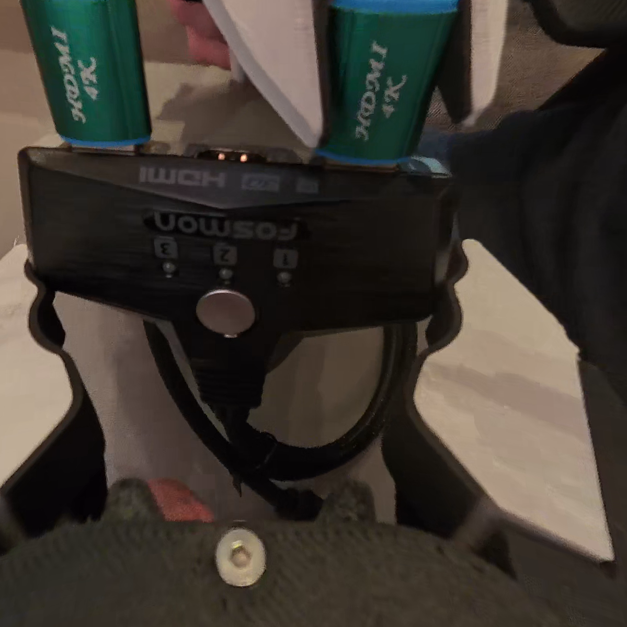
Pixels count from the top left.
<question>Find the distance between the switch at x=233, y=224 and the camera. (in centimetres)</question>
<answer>Approximately 8.5 centimetres.</answer>
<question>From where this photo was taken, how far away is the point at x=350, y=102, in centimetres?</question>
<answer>Approximately 7.3 centimetres.</answer>
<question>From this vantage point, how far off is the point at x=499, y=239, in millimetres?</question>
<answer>Approximately 306 millimetres.</answer>
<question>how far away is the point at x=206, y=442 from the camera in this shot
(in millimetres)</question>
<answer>Approximately 166 millimetres.</answer>
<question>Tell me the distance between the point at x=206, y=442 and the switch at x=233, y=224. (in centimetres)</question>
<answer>Approximately 10.9 centimetres.</answer>
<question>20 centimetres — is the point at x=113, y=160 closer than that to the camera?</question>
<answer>Yes.</answer>
